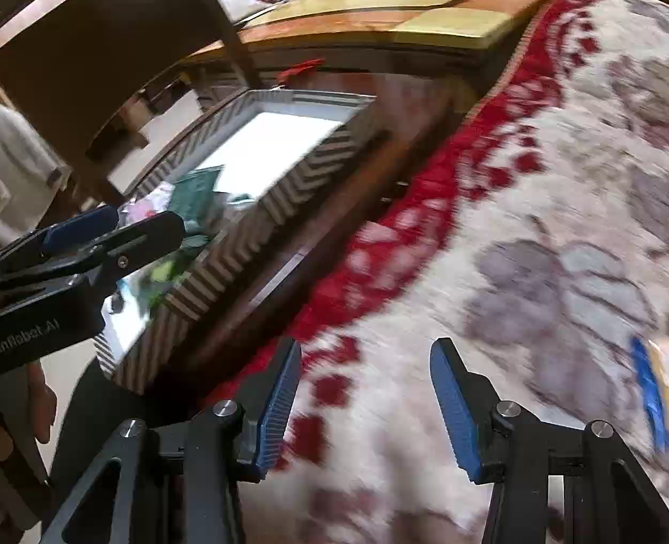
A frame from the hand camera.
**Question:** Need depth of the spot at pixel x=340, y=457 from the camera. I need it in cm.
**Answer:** 16.8 cm

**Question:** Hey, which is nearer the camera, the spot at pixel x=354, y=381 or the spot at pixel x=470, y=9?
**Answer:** the spot at pixel x=354, y=381

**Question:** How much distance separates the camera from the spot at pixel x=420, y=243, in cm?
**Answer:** 22.8 cm

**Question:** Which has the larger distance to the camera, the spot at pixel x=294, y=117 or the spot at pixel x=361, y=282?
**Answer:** the spot at pixel x=294, y=117

